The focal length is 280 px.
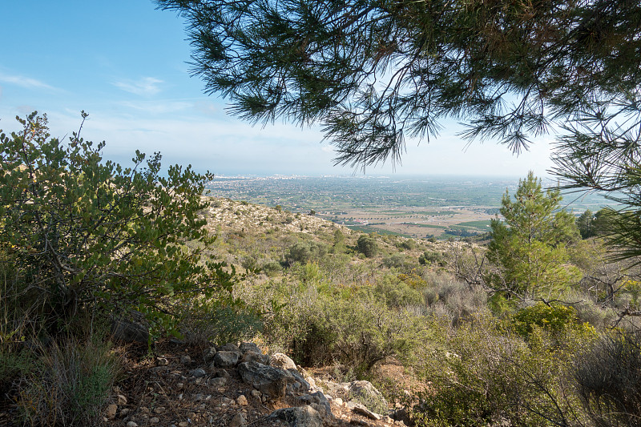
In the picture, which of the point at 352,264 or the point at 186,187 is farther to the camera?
the point at 352,264

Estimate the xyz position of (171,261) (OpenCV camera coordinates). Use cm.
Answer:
(-111, 36, 211)

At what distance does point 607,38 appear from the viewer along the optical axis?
2.40 meters

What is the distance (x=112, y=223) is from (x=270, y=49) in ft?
5.69

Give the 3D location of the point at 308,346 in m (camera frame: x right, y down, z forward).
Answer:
(-0.19, 2.22, 4.73)

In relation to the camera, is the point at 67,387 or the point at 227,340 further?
the point at 227,340

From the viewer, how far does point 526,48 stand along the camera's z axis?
8.39ft

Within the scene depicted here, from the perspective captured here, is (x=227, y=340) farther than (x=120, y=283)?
Yes

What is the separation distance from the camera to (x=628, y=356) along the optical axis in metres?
2.07

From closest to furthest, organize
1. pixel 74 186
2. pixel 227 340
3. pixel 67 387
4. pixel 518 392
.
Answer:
1. pixel 67 387
2. pixel 74 186
3. pixel 518 392
4. pixel 227 340

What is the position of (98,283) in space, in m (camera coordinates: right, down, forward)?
(-1.66, 0.53, 2.12)

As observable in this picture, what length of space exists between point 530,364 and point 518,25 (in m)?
2.92

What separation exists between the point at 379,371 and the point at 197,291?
3.86 m

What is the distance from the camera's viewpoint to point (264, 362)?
2746mm

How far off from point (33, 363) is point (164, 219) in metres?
1.19

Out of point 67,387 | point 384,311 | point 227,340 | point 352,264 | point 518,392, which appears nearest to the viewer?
point 67,387

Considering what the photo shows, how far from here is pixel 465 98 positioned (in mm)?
3176

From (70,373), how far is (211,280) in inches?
38.9

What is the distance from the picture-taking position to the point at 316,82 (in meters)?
2.49

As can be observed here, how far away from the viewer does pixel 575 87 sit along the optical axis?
9.92ft

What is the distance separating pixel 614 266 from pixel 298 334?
334 inches

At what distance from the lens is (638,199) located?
145cm

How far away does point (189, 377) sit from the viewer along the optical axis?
7.32 feet
